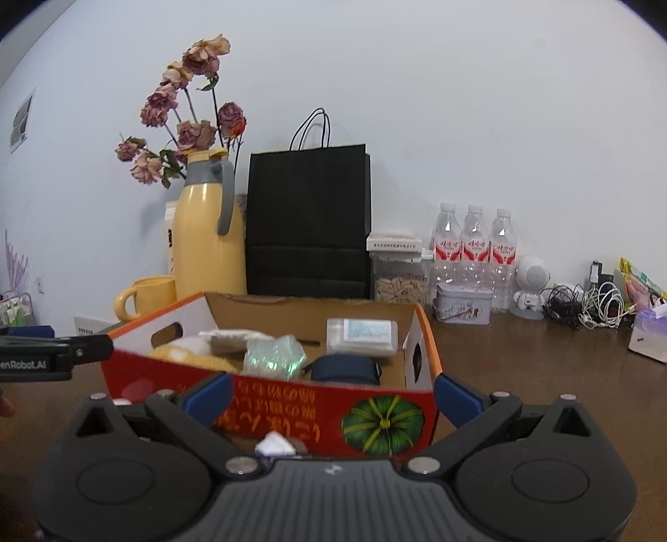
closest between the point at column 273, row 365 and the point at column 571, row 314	the point at column 273, row 365
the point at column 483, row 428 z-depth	69 mm
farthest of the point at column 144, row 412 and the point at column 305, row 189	the point at column 305, row 189
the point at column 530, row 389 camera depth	310 mm
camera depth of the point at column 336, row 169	555 mm
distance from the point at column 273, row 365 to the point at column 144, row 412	215 mm
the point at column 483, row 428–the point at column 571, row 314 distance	662 mm
